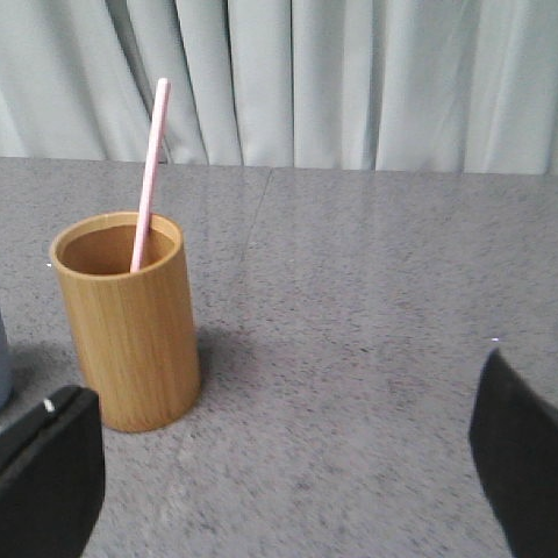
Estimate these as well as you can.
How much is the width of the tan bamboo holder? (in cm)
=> Looks like 7.8 cm.
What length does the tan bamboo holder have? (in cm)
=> I'd put the tan bamboo holder at 15.0 cm.
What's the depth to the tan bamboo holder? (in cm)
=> Close to 34.6 cm.
